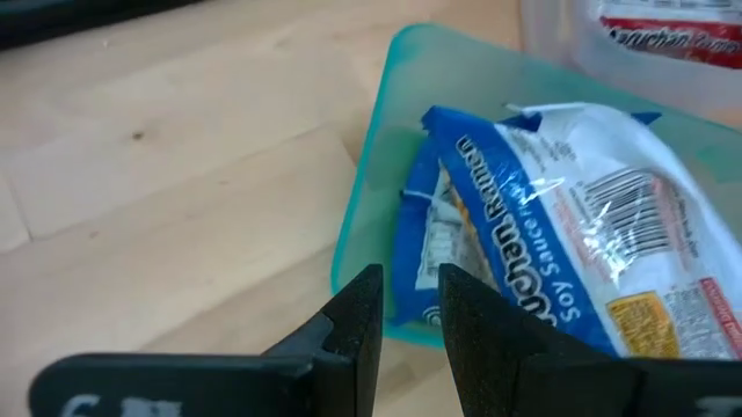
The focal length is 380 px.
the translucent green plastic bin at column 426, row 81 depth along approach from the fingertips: 144 millimetres
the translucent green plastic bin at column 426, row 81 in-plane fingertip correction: right: 21 millimetres, up: 52 millimetres
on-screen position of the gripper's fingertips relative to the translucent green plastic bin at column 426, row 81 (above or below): below
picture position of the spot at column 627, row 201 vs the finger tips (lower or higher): higher
